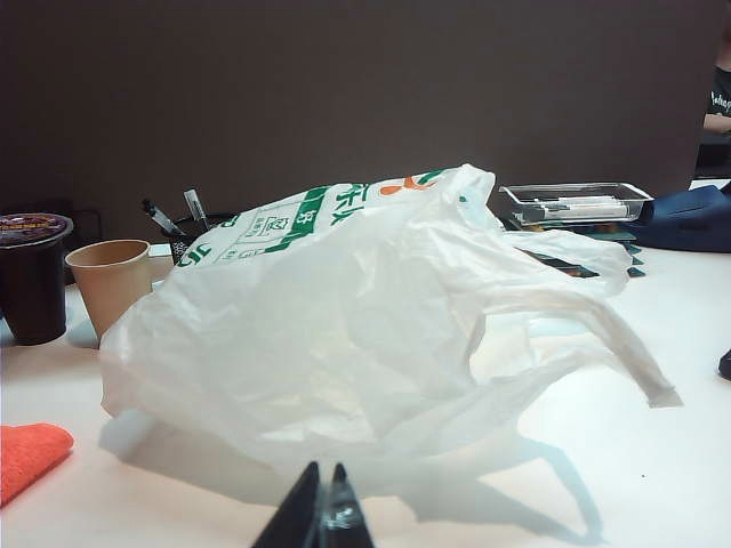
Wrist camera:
Q: Which side edge of the image is the orange cloth seen at <29, 456> not close to, left or right?
Options: right | left
A: right
Q: With sorted(objs, key=lambda o: o.x), would the orange cloth seen at <29, 456> appear before or after a detection at the image's centre column?
Options: before | after
A: before
